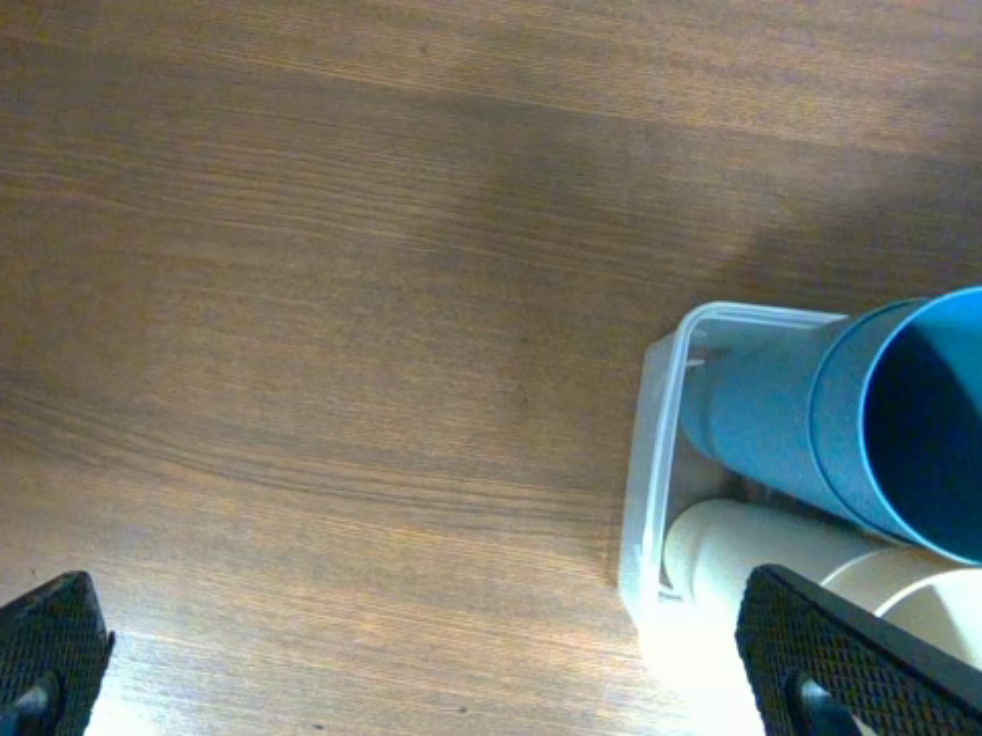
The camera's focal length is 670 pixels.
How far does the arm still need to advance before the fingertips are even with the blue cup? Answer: 189mm
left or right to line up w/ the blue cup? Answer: Right
